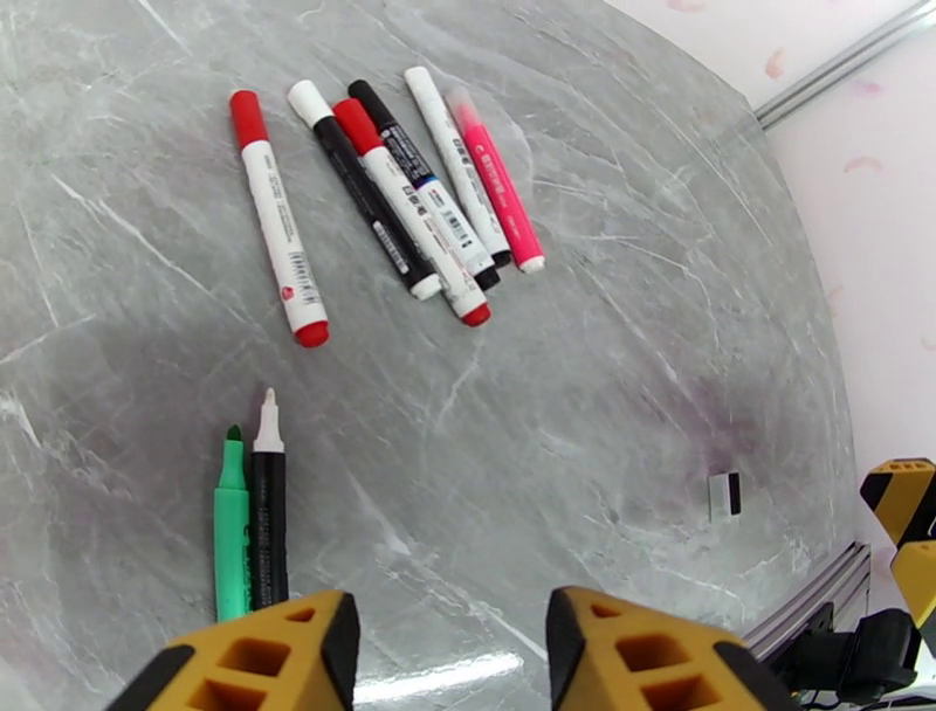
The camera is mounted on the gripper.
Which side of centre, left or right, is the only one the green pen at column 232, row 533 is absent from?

right

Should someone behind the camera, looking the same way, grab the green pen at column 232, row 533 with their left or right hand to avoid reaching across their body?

left

